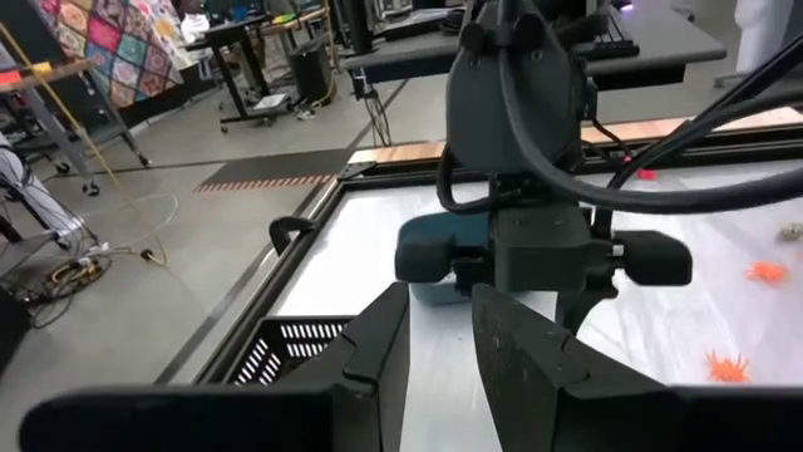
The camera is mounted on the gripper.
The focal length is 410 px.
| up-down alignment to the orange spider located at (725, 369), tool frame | down 0.158 m |
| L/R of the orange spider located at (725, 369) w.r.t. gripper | right |
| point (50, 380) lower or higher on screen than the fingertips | lower |
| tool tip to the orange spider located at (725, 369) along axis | 0.166 m |
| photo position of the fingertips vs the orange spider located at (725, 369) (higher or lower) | higher |
